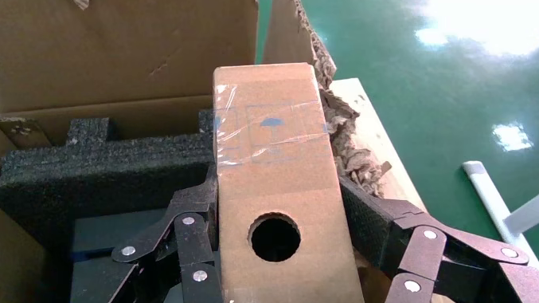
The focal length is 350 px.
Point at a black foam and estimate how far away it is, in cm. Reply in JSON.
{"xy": [102, 176], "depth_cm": 32.8}
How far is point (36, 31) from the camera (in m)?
0.295
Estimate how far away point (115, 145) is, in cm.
34.4
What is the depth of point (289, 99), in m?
0.157
